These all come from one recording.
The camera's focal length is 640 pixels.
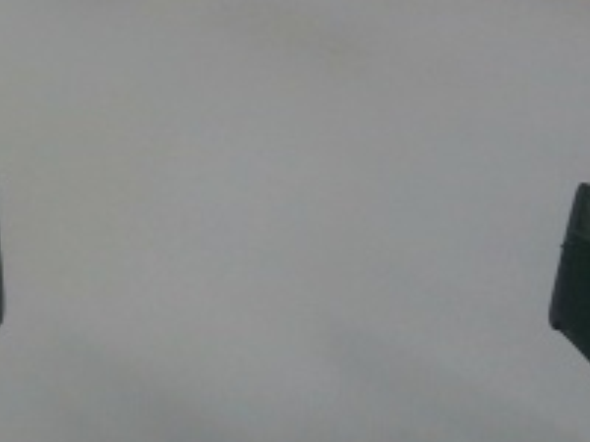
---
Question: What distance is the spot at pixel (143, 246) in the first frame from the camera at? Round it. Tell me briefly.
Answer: It's roughly 0.23 m from the lens.

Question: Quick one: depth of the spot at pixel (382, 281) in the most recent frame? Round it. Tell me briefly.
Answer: Roughly 0.22 m from the viewpoint.

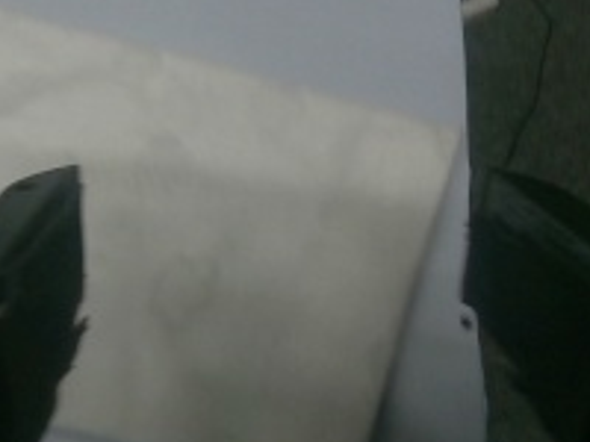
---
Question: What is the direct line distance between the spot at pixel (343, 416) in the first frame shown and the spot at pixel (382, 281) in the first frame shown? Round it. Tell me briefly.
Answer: Looks like 0.05 m.

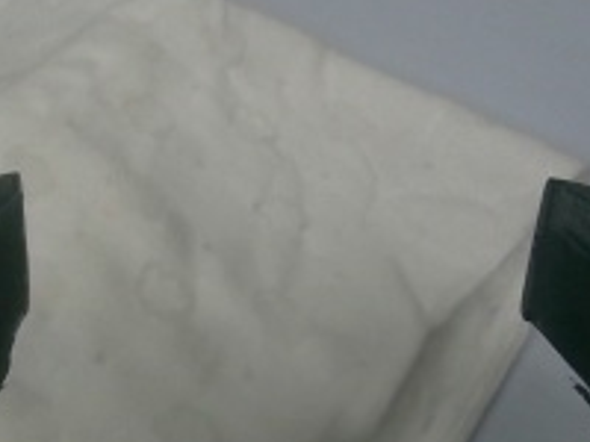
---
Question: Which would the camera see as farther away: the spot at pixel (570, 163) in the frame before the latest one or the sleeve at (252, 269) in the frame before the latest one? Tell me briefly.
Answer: That's the spot at pixel (570, 163) in the frame before the latest one.

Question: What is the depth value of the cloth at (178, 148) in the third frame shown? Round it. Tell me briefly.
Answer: The camera is 0.20 m from the cloth at (178, 148) in the third frame shown.

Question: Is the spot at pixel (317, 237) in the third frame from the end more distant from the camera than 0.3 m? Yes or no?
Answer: no

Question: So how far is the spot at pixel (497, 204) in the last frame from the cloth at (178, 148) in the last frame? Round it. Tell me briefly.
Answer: Close to 0.10 m.

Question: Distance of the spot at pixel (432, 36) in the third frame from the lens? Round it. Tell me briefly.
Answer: Roughly 0.24 m from the viewpoint.

